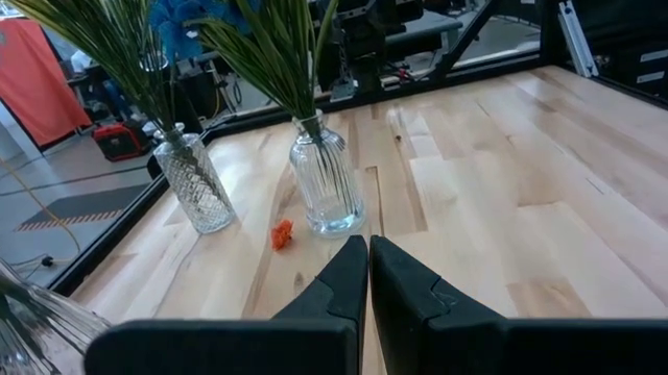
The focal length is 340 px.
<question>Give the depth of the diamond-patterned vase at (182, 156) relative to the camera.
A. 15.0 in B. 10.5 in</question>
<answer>A</answer>
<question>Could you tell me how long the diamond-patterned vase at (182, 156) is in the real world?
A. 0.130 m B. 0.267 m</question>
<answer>A</answer>
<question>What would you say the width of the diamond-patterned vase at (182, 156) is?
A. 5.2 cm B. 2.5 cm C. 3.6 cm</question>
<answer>A</answer>
